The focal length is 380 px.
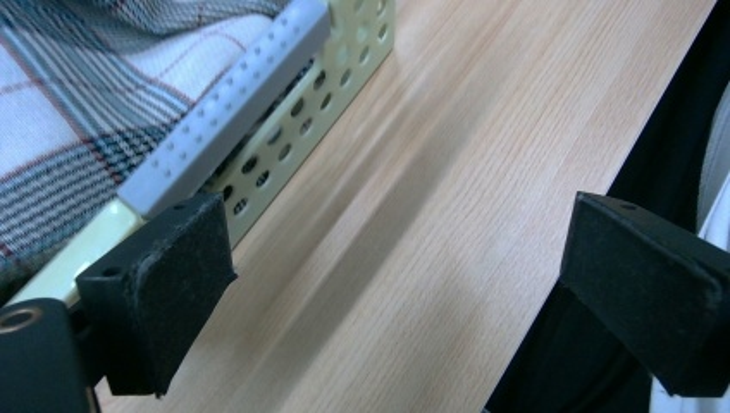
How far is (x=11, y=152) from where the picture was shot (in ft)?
0.294

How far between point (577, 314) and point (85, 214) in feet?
0.570

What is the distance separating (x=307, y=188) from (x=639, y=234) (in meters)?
0.138

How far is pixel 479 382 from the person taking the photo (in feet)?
0.486

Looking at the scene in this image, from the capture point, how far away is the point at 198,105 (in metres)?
0.100

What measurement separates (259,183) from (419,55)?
109 mm

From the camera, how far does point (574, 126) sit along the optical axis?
17.8 cm

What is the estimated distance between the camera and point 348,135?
189 millimetres

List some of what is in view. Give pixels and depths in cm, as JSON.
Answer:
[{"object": "checked cloth", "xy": [76, 95], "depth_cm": 10.5}, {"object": "basket", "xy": [345, 64], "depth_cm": 16.5}]

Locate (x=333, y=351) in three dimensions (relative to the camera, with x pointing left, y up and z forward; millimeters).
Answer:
(14, -61, 158)

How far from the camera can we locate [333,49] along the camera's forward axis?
0.149 metres

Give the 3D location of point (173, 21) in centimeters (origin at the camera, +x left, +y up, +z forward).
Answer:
(7.3, 7.1, 14.1)

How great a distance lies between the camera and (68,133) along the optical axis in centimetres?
9.7

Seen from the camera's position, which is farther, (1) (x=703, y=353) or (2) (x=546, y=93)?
(2) (x=546, y=93)

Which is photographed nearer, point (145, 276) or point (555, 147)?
point (145, 276)

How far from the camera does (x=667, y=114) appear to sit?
6.89 inches

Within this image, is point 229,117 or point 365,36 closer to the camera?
point 229,117

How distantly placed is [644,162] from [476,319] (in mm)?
106
